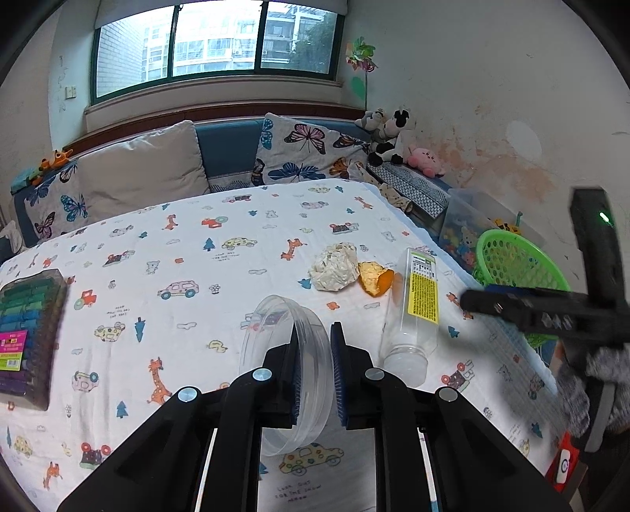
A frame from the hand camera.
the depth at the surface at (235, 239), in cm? 34.4 cm.
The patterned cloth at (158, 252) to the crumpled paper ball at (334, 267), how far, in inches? 10.1 in.
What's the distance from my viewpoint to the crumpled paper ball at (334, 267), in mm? 258 mm.
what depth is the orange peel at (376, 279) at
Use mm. 286 mm.
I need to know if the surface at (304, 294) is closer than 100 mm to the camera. No.
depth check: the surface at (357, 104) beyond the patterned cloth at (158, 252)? Yes.
